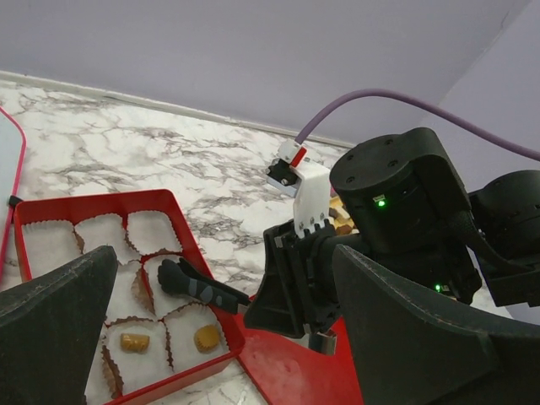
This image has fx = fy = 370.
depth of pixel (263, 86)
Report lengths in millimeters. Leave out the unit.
825
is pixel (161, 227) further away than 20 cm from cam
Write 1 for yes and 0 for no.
1
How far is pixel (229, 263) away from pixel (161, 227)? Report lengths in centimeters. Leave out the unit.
11.6
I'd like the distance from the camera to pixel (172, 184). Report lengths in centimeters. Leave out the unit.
61.6
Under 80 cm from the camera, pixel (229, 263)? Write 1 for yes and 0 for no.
1
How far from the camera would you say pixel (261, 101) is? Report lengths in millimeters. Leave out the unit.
856
